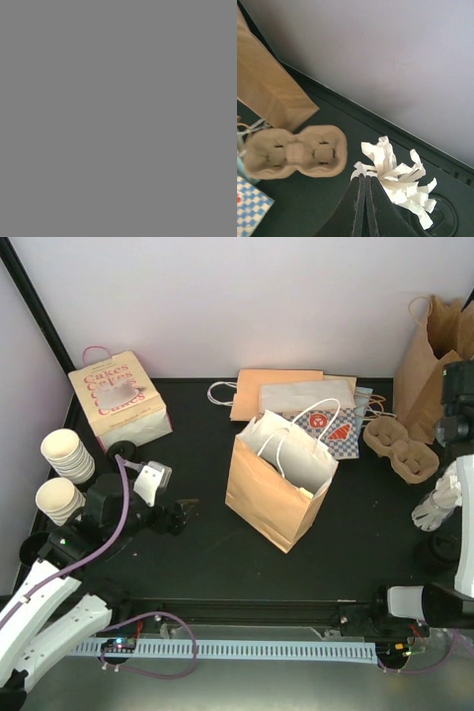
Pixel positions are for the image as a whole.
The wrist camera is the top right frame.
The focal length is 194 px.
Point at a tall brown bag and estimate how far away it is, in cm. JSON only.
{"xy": [253, 69], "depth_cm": 32.7}
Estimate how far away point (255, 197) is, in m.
0.400
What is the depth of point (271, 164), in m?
0.427
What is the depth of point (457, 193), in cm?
41.6
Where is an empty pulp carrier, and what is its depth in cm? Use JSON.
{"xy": [295, 153], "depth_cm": 39.9}
